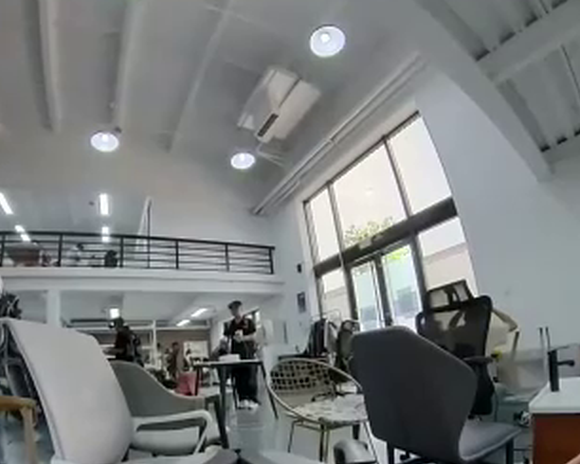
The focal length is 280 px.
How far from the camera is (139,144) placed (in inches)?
219.60

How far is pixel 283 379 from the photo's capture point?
153.93 inches

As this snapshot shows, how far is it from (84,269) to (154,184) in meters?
2.248

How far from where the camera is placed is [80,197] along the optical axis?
487.0 cm

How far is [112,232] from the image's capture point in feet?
17.203

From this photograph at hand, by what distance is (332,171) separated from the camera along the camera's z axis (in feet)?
18.894

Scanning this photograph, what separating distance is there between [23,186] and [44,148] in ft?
2.840

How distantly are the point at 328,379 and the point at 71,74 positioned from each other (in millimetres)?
6674

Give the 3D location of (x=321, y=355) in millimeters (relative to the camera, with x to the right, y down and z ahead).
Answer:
(579, 2025, 4538)

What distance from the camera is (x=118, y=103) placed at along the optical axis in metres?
4.647

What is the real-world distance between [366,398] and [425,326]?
108.1cm

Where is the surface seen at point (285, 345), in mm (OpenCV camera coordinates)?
(-53, 2563, 6199)

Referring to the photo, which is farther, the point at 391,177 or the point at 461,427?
the point at 391,177

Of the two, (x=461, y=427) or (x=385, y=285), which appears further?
(x=385, y=285)

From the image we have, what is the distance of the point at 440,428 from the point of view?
0.664 meters

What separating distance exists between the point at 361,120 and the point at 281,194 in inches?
88.78

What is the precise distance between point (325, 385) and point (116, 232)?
494.4 cm

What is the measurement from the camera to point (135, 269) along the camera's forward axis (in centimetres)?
493.4

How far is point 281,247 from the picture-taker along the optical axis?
21.862 ft

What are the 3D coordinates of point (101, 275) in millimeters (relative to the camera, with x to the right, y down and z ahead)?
(-3463, 664, 4568)

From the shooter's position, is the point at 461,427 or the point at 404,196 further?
the point at 404,196
